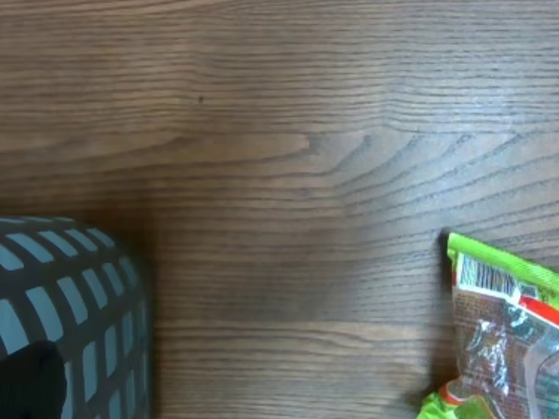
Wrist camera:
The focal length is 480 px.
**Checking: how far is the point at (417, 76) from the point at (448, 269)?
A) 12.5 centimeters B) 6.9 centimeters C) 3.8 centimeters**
A) 12.5 centimeters

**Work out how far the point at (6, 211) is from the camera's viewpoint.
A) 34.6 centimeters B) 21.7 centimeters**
A) 34.6 centimeters

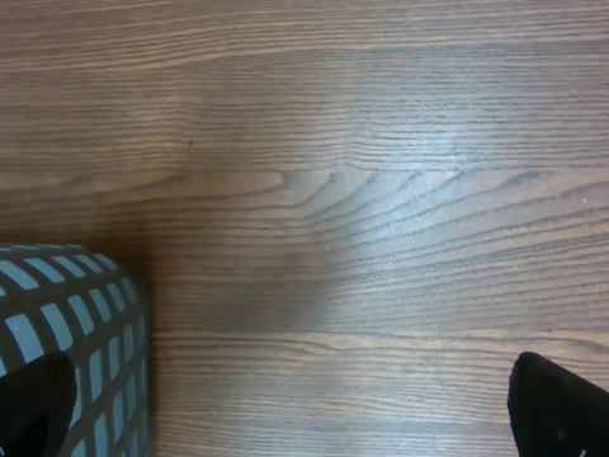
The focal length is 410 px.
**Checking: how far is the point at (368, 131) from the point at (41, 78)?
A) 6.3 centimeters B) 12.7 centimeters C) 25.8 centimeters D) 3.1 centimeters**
C) 25.8 centimeters

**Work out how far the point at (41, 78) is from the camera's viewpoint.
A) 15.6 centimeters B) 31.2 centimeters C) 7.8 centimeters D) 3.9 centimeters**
B) 31.2 centimeters

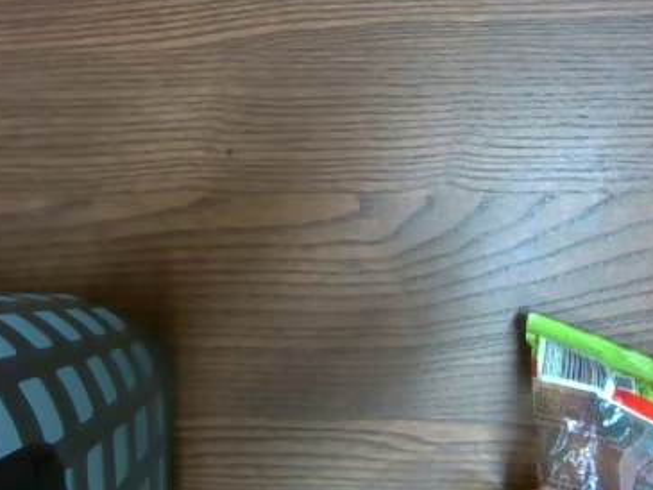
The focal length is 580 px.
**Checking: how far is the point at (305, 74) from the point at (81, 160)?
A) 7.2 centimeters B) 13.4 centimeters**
B) 13.4 centimeters

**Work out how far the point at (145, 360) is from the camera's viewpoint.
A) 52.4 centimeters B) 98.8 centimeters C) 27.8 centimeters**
C) 27.8 centimeters

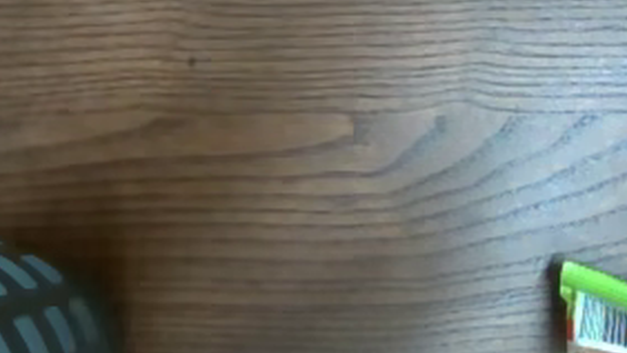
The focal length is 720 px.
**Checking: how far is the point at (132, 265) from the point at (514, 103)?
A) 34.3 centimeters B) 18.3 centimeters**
B) 18.3 centimeters

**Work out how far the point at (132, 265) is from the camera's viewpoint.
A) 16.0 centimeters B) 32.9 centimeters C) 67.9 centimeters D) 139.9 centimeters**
B) 32.9 centimeters

